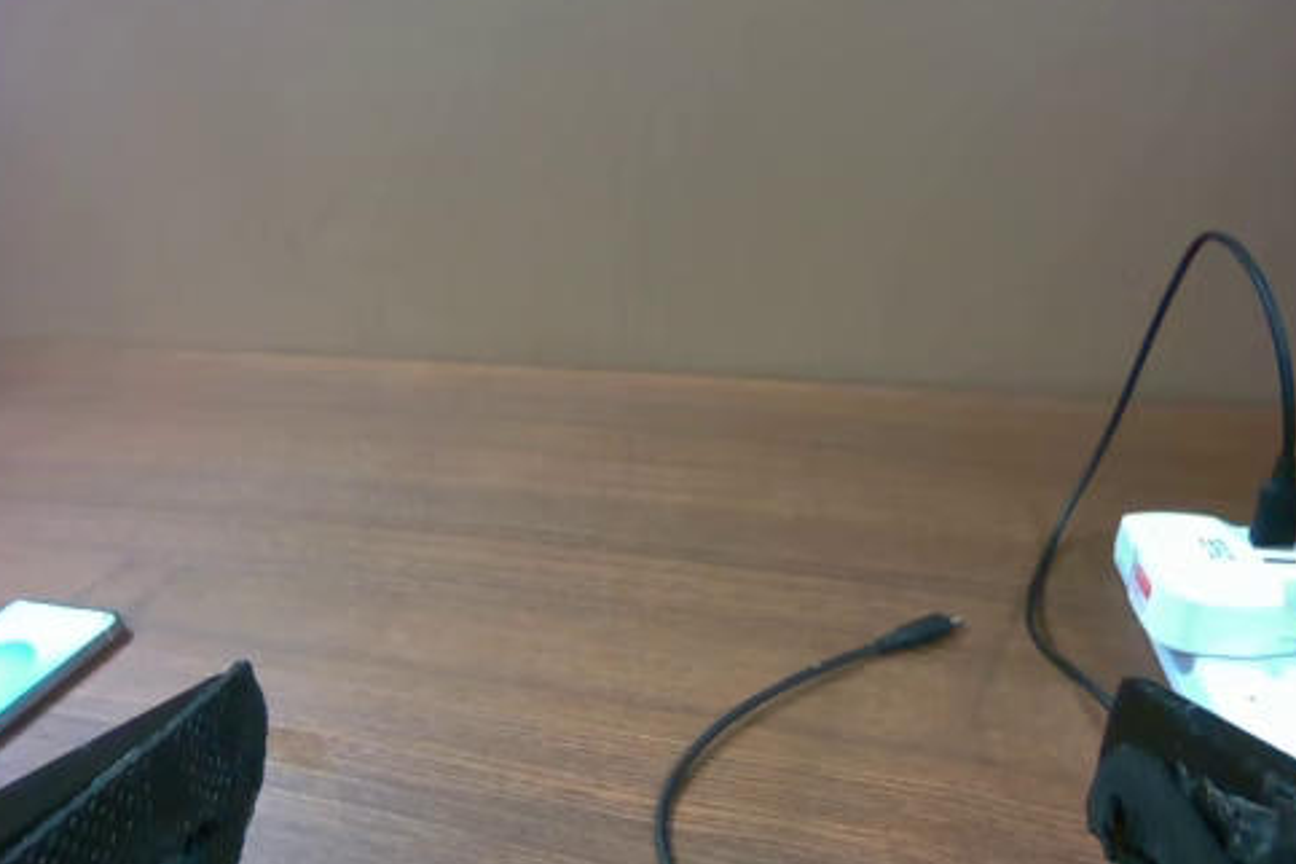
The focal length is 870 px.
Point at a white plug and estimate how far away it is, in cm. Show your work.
Position in the image: (1232, 599)
Edge pixels: (1234, 527), (1234, 656)
Span in the image = 656 − 527 = 129 px
Actual span ≈ 4.9 cm
Distance = focal length × actual span / span in the image = 870 × 4.9 / 129 = 33.0 cm
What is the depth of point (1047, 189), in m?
0.546
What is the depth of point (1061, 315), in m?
0.577
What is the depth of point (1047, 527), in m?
0.451
